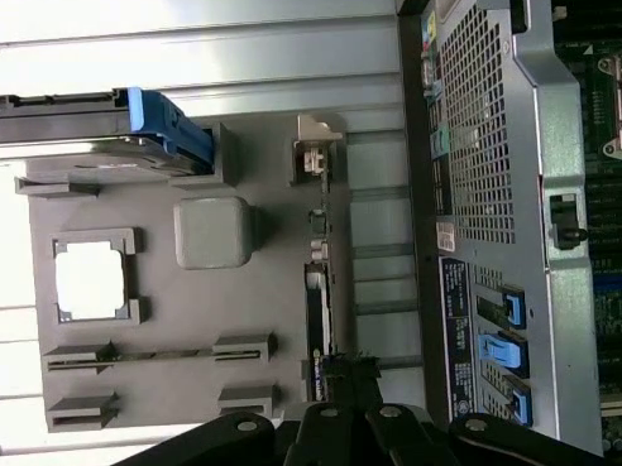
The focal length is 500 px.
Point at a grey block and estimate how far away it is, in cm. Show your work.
Position in the image: (211, 226)
Endpoints: (176, 235), (252, 231)
Size in pixels = √((252 − 176)² + (235 − 231)²) = 76 px
Real size ≈ 3.1 cm
Depth = focal length × real size / size in pixels = 500 × 3.1 / 76 = 20.4 cm
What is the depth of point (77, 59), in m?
0.343
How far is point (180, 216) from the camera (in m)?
0.201
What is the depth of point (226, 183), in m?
0.311
